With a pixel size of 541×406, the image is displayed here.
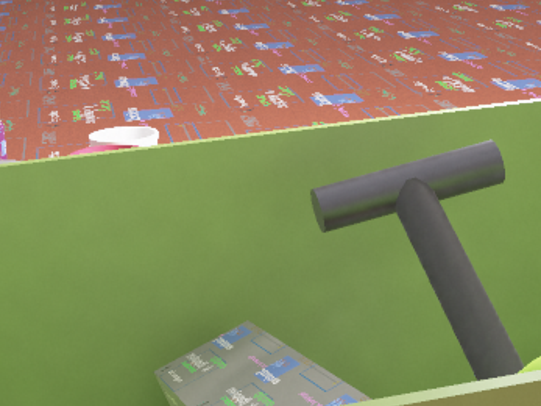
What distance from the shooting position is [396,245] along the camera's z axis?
2.751 feet

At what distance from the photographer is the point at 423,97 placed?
6.556 ft

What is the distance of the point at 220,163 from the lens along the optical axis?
0.785 m

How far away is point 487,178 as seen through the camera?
0.750 metres

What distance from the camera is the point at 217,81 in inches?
87.41
